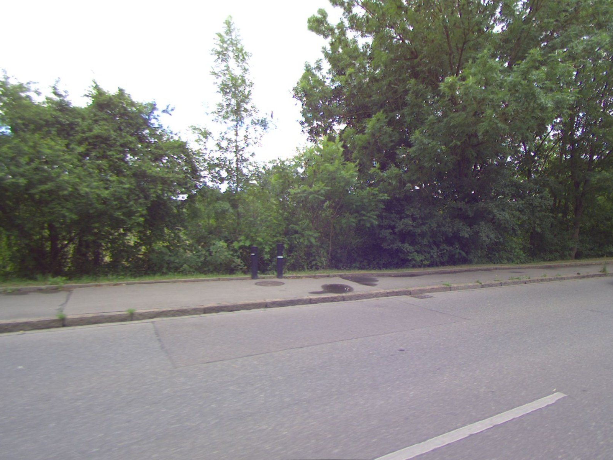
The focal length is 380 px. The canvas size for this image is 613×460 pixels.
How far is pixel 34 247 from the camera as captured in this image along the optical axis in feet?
32.4

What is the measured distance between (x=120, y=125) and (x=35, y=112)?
1.61 m

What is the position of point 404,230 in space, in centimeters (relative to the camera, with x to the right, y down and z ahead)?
(363, 3, 1368)

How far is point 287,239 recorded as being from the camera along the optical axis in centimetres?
1187

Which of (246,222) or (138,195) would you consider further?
(246,222)

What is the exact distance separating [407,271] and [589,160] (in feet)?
53.9

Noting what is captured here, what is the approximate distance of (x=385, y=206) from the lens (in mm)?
13979

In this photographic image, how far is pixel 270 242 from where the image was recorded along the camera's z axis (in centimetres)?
1227

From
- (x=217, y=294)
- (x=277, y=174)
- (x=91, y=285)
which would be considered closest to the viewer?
(x=217, y=294)

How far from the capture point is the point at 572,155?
65.6 feet

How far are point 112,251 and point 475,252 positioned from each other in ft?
43.7

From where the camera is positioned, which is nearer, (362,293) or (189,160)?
(362,293)

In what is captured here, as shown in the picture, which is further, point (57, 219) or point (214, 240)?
point (214, 240)

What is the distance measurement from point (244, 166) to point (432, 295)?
282 inches

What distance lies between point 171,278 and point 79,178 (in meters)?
2.79

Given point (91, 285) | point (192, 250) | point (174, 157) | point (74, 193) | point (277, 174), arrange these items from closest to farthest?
point (91, 285) → point (74, 193) → point (174, 157) → point (192, 250) → point (277, 174)

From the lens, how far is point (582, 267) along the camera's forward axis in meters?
13.8

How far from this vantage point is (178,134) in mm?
10490

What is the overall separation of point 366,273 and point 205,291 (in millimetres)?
5110

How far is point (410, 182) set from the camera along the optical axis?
1318cm

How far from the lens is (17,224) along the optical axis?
850 cm

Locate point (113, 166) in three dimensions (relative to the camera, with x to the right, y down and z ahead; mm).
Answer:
(-4620, -1463, 9420)

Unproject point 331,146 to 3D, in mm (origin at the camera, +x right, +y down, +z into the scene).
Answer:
(794, -2508, 11775)
